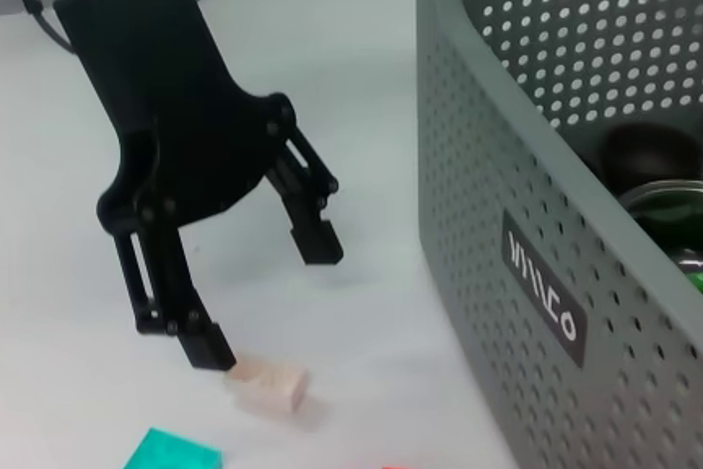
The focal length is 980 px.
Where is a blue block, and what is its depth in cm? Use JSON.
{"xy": [163, 458], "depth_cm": 37.8}
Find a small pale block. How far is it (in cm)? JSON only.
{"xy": [266, 385], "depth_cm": 41.9}
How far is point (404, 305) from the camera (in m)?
0.453
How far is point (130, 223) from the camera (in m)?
0.353
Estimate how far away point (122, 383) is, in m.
0.426
